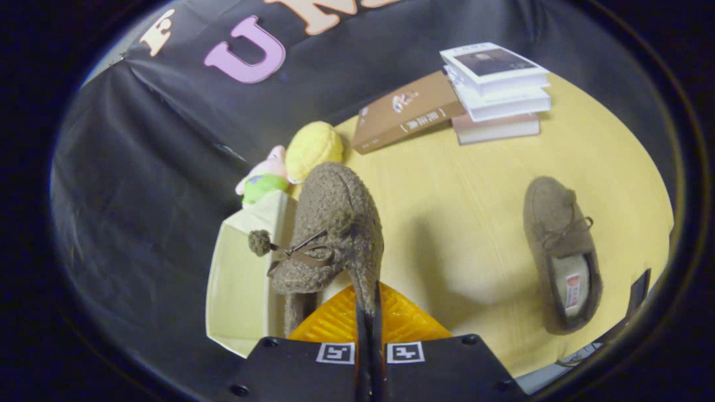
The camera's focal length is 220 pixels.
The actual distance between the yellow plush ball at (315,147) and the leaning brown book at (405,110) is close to 22.3 centimetres.
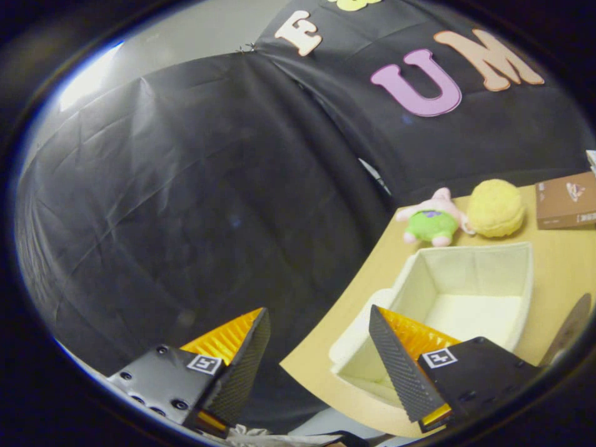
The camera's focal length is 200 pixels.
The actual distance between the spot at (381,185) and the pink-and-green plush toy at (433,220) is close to 53.4 centimetres.
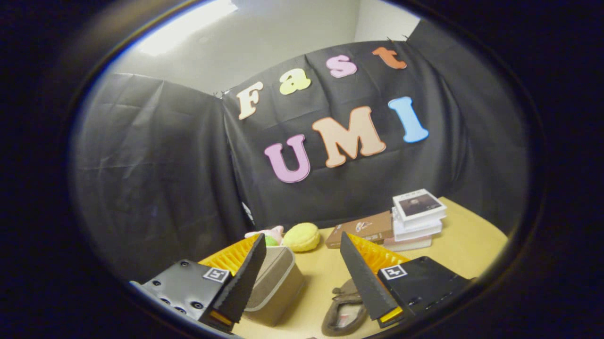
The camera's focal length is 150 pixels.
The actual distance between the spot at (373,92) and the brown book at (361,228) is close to 85.8 centimetres.
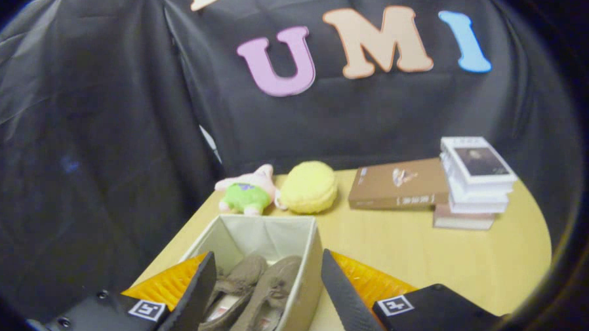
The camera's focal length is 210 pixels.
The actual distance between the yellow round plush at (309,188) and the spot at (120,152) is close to 62.1 centimetres.
